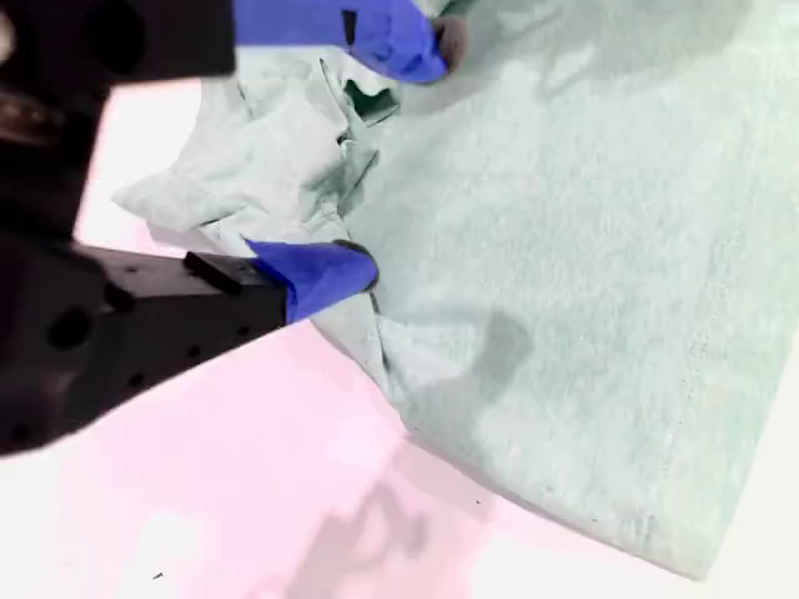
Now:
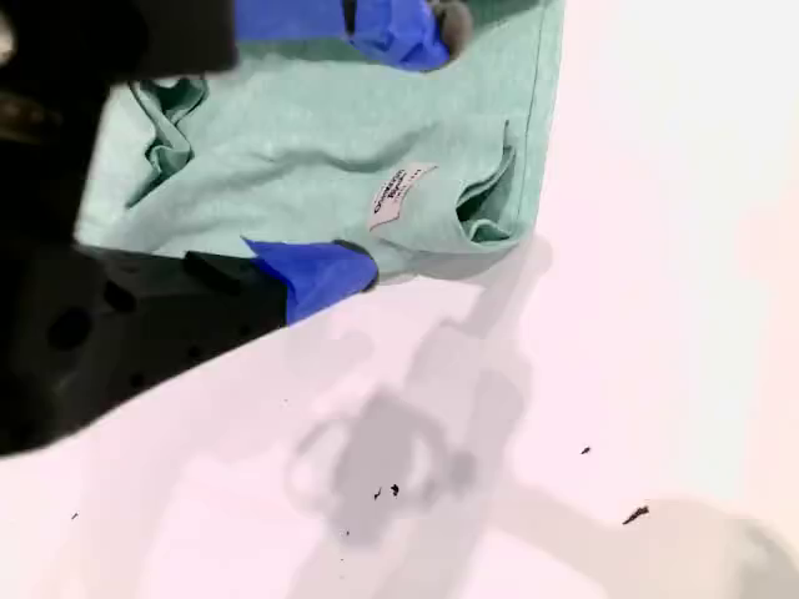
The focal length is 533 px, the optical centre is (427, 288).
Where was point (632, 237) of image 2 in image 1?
out of view
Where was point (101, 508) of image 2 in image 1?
[149, 554]
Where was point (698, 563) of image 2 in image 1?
out of view
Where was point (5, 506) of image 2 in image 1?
[14, 522]
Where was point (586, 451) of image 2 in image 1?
out of view
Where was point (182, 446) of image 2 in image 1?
[293, 497]
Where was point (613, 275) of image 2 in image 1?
out of view
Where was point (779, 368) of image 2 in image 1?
out of view
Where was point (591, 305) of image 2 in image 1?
out of view
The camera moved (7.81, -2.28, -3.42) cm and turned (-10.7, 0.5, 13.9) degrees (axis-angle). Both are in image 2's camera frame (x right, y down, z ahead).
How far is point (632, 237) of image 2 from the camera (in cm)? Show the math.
Same point in image 1: out of view, so can't triangulate
Depth by eye ≈ 15.5 cm
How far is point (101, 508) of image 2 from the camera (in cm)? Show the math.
Same point in image 1: (149, 554)
Lens distortion: too large to triangulate
Depth by eye ≈ 28.7 cm
